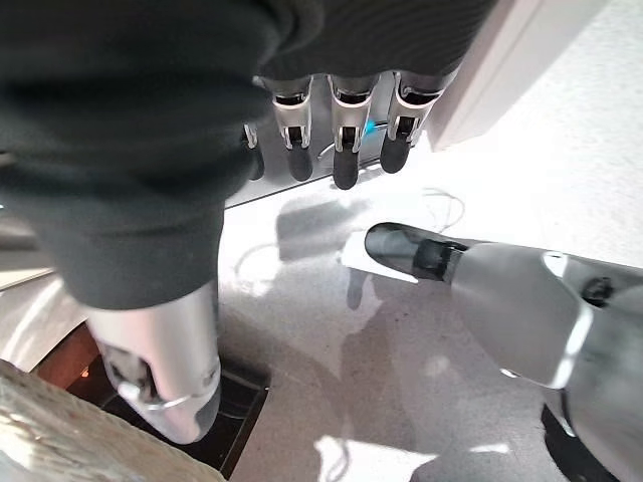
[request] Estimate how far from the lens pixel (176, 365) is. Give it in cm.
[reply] roughly 7.2 centimetres
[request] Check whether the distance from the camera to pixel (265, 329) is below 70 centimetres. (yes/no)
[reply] yes
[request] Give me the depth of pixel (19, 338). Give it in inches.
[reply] roughly 20.6 inches
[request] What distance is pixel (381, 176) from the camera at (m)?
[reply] roughly 0.499 metres
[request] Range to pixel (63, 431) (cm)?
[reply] roughly 14.9 centimetres
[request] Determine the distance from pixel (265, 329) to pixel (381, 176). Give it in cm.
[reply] roughly 30.6 centimetres
